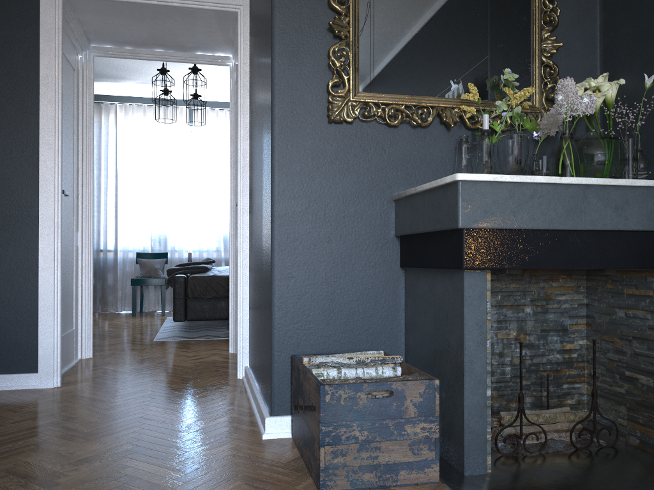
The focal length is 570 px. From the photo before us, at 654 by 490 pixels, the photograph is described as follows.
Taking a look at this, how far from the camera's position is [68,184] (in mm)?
3671

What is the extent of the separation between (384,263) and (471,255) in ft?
1.95

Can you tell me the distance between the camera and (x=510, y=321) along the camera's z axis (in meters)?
2.42

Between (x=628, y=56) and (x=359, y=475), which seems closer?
(x=359, y=475)

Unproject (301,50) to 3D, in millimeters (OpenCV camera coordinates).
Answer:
(-104, -820, 2283)

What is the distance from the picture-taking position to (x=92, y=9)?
3.45m

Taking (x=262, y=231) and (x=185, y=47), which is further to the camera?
(x=185, y=47)

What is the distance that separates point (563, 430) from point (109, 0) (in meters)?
3.18

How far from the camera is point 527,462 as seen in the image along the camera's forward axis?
6.38 ft

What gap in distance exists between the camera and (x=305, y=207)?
2.28 meters

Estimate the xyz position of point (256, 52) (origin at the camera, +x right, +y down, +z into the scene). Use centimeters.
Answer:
(-36, -103, 289)

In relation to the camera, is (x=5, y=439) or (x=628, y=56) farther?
(x=628, y=56)

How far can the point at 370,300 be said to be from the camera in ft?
7.66

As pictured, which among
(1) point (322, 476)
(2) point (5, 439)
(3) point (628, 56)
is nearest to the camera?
(1) point (322, 476)

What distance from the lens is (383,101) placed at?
91.2 inches

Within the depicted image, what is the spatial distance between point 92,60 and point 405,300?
309cm

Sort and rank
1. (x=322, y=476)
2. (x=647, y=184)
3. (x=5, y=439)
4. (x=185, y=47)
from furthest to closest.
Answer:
(x=185, y=47)
(x=5, y=439)
(x=647, y=184)
(x=322, y=476)

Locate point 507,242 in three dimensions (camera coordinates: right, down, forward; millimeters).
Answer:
(582, -38, 1826)

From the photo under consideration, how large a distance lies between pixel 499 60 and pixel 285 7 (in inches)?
37.0

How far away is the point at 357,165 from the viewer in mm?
2329

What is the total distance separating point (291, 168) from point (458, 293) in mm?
850

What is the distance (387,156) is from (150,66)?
17.4ft

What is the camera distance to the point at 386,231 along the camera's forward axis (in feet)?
7.72
